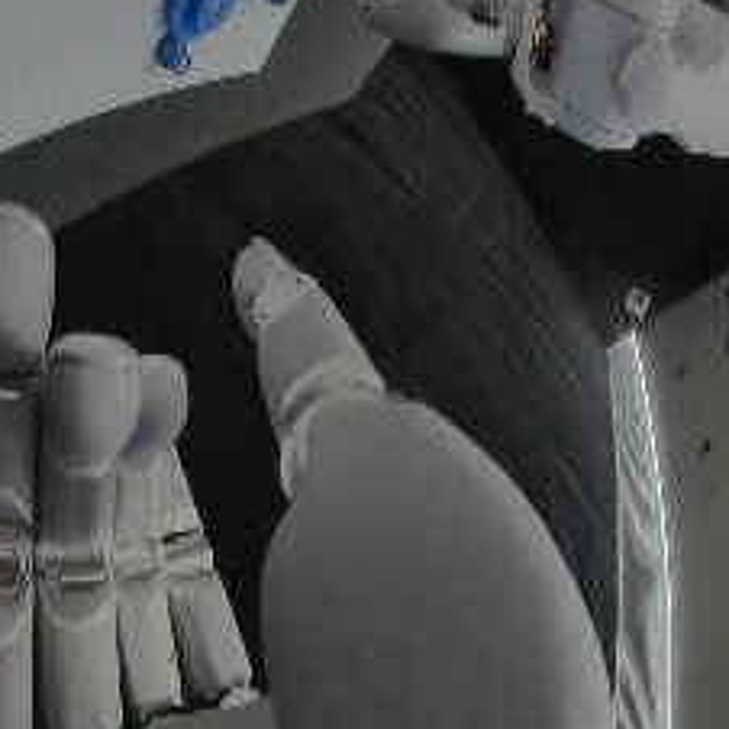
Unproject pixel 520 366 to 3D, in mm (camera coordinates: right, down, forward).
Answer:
(600, -7, 1652)

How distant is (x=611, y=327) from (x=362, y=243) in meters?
2.488

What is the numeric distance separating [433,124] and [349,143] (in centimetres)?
89.5

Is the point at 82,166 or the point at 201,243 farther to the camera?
the point at 201,243

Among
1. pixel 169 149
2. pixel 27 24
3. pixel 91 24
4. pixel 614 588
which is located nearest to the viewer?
pixel 27 24

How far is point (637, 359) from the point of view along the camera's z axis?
2.623 meters

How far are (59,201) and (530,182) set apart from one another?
10.343ft

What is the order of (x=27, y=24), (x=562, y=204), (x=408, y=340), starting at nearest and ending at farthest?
(x=27, y=24)
(x=408, y=340)
(x=562, y=204)

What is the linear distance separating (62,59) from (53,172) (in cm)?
8.8

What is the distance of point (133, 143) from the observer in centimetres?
31.5

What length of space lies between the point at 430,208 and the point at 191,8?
4.974 ft

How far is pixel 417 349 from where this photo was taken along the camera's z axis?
4.006 feet

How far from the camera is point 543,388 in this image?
1732 mm

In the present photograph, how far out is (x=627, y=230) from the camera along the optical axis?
2.735 m

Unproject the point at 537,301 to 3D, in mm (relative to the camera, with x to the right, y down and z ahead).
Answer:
(840, -256, 2083)

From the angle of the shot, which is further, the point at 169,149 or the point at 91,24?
the point at 169,149

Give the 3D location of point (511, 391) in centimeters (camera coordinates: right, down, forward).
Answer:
(51.6, 6.5, 151.2)

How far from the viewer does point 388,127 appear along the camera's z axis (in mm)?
1761

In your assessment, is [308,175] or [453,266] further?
[453,266]

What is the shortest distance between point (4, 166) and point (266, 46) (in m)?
0.263

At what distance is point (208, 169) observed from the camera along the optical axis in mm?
972

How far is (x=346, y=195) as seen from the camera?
1.312m

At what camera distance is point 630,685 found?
117.0 centimetres
